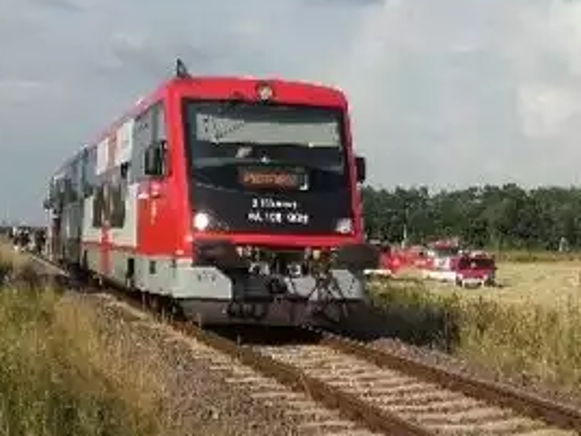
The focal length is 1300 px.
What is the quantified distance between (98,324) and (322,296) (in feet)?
9.64

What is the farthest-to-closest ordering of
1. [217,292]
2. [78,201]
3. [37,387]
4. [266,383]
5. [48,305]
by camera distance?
1. [78,201]
2. [48,305]
3. [217,292]
4. [266,383]
5. [37,387]

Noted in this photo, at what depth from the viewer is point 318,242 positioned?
659 inches

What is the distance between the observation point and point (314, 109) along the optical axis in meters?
17.5

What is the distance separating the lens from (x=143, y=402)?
400 inches

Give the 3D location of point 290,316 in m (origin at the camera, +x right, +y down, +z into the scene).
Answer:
(0.00, 1.24, 16.47)

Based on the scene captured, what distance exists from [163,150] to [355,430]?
291 inches

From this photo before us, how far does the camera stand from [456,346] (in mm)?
17698

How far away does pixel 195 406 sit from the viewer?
1102 cm

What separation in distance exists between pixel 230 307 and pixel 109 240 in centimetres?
716

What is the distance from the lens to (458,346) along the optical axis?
17.7 m

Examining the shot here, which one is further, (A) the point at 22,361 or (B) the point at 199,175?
(B) the point at 199,175

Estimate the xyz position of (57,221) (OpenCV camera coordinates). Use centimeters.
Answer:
(-699, 9, 3915)

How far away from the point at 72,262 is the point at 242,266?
699 inches

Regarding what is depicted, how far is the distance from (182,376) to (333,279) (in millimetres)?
3862

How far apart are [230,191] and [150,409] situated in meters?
6.91

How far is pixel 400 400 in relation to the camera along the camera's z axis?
39.9ft

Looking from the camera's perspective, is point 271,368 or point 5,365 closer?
point 5,365

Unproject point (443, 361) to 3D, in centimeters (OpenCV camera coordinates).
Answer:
(182, 170, 1536)

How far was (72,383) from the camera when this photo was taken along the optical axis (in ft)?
34.1

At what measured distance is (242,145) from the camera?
55.7 ft

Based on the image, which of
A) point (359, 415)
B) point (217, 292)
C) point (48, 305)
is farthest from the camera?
point (48, 305)

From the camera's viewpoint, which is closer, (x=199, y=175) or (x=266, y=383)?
(x=266, y=383)
